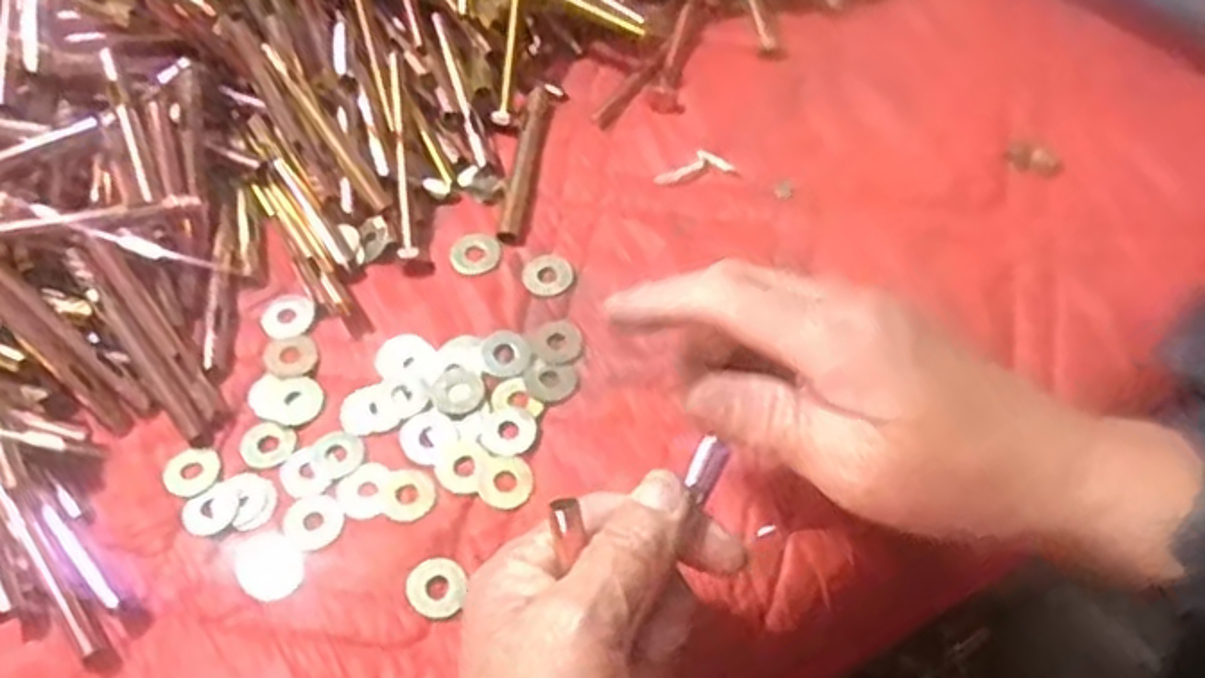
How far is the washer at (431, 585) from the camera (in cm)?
39.3
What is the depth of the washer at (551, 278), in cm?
46.7
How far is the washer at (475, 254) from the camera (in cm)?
47.3
